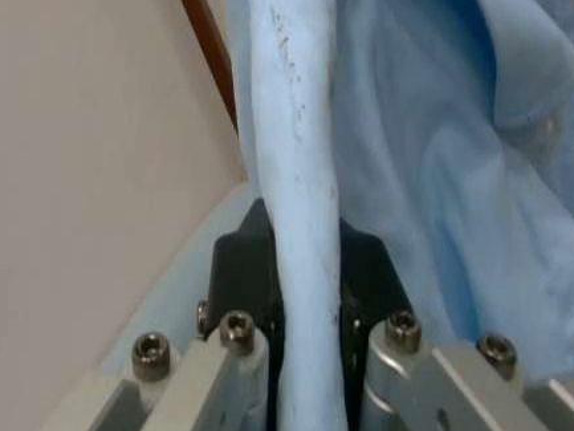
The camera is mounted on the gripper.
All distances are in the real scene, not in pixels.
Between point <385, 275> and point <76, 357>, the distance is fifty-two centimetres.
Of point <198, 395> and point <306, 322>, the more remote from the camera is point <306, 322>.
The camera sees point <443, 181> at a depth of eighteen centimetres.
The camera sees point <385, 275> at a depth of twelve centimetres.
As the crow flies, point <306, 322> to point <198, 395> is four centimetres.
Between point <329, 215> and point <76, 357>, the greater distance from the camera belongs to point <76, 357>.
